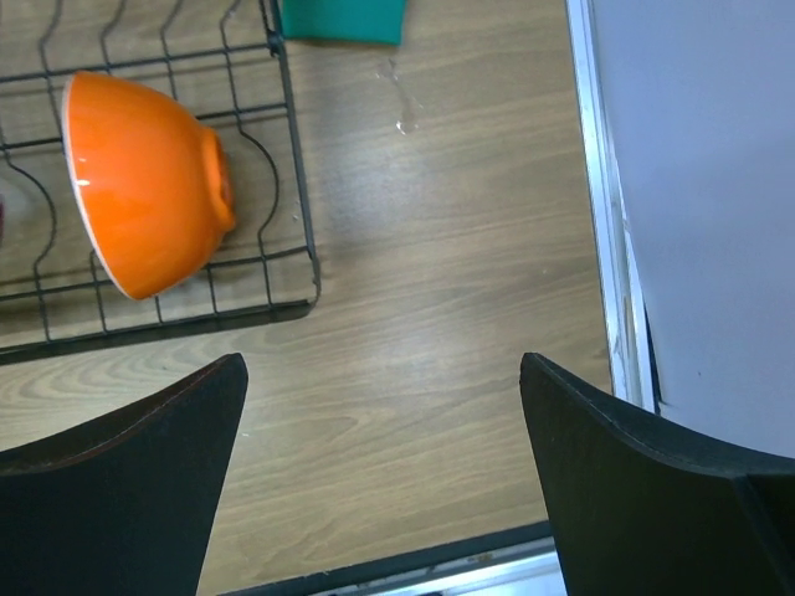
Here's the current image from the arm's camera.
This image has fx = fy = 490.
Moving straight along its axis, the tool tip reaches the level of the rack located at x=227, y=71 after 23.6 cm.
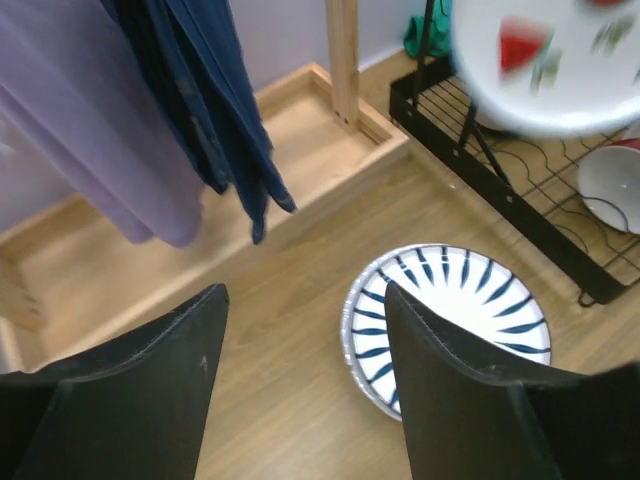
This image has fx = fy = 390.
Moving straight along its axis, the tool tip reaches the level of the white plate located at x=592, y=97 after 17.6 cm.
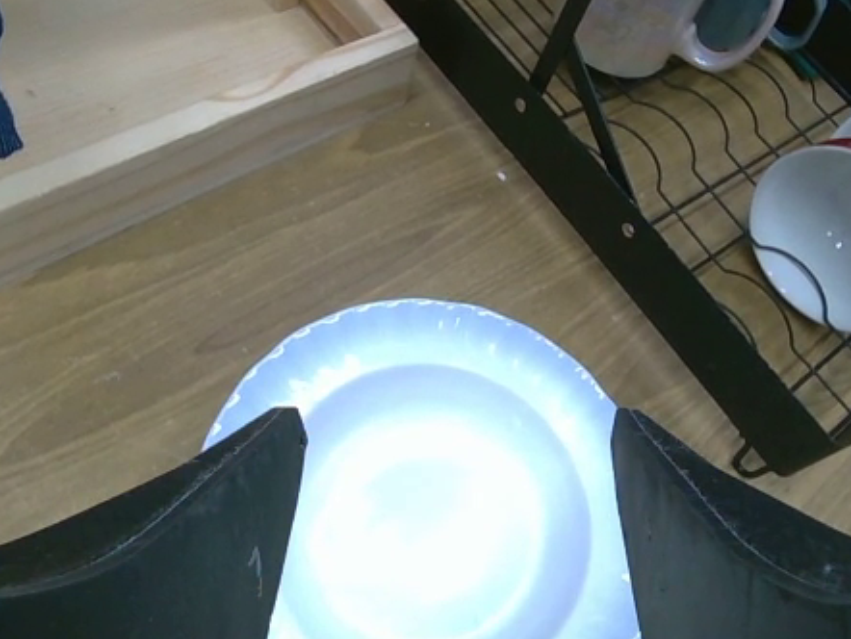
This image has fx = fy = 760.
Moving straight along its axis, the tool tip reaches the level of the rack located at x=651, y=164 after 32.4 cm.
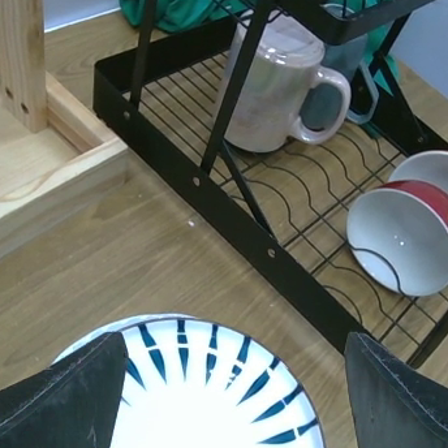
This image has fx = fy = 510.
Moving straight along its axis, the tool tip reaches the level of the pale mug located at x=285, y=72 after 36.2 cm.
